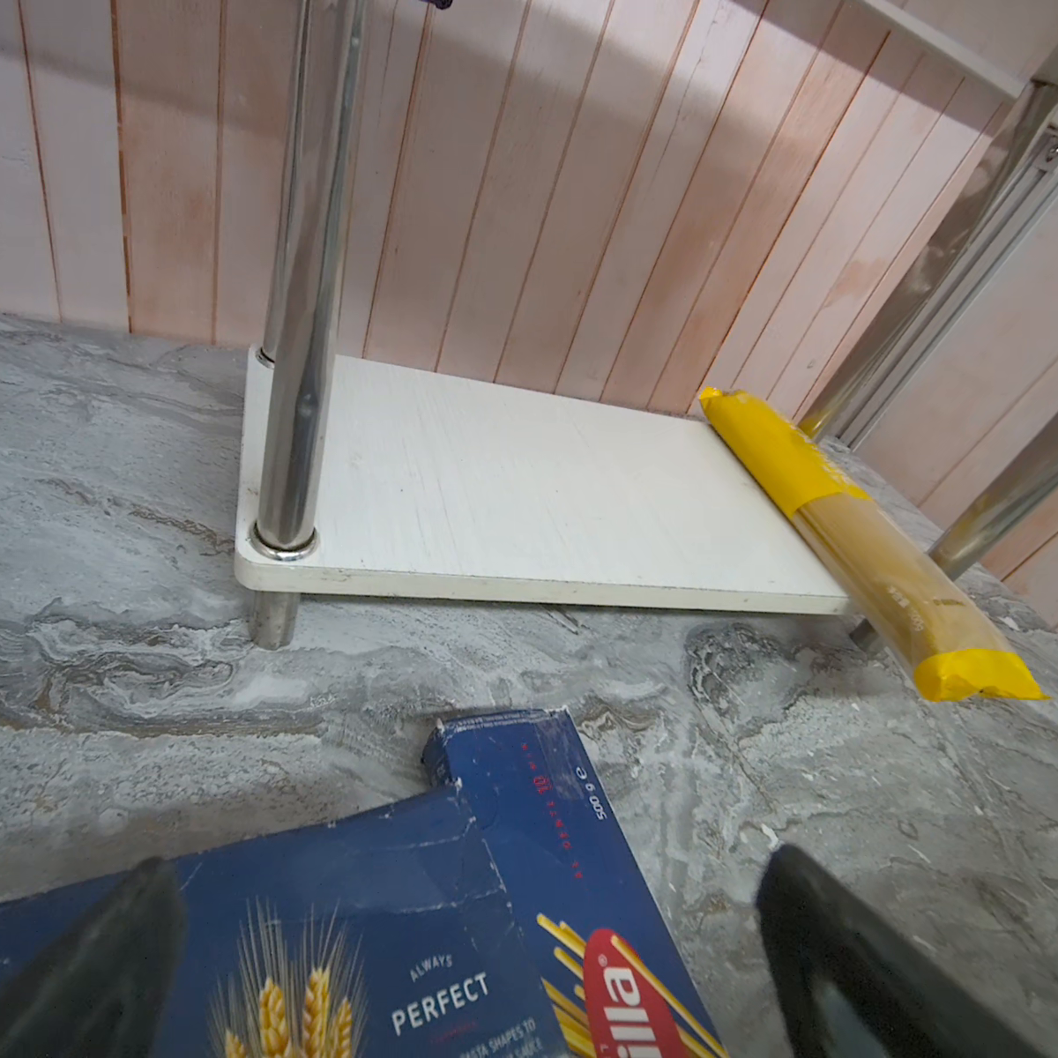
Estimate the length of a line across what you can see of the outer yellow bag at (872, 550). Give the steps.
Physical size ~ 27.4 cm
Opposite edges: (752, 396), (986, 695)
Apparent size = sqrt((986 - 752)**2 + (695 - 396)**2) = 380 px
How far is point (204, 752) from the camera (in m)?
0.260
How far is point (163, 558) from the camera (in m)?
0.326
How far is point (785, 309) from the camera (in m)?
0.712
